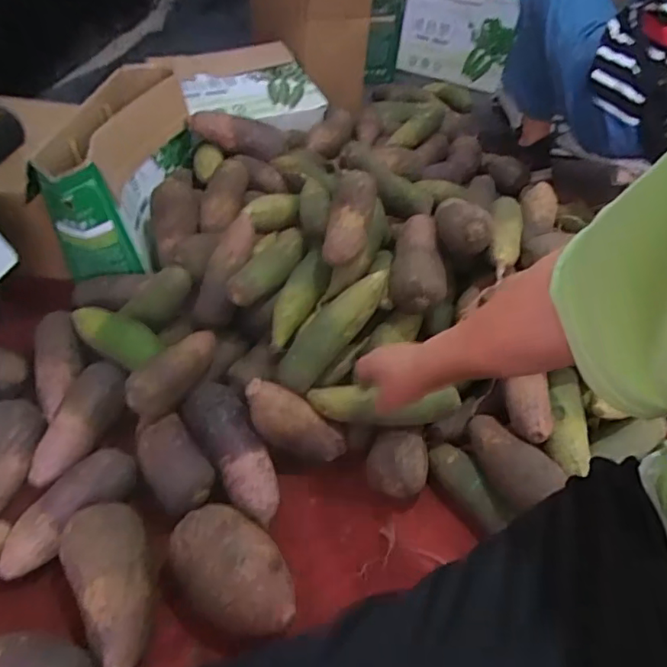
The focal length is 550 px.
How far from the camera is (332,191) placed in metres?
1.00

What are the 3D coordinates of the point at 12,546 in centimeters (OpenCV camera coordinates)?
(-35.4, 23.5, 61.1)

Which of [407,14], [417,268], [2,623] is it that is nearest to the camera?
[2,623]

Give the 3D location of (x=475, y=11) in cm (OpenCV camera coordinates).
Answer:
(43.2, -98.1, 166.7)

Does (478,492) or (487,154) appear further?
(487,154)

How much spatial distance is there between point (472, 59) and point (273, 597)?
1744mm

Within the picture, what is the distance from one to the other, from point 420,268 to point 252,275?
0.775 feet

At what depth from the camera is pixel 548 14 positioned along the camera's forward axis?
112.7 cm

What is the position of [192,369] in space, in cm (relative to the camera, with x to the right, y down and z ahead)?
(-18.2, 4.7, 71.5)

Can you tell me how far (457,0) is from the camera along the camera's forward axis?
166.9 centimetres

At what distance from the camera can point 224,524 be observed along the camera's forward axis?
596 millimetres

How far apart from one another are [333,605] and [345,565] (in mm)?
50

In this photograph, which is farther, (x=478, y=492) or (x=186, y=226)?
(x=186, y=226)

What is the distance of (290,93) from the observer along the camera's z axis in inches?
52.22

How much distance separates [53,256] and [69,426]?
402 millimetres

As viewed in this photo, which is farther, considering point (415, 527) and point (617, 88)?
point (617, 88)

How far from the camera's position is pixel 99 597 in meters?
0.56

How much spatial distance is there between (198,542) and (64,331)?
0.41 metres

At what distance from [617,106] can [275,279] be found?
66.3cm

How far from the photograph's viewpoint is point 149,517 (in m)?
0.69

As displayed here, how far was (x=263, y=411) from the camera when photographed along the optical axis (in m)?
0.69

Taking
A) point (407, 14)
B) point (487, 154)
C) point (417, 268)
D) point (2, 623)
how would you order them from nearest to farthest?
point (2, 623), point (417, 268), point (487, 154), point (407, 14)

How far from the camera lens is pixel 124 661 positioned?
53.5cm
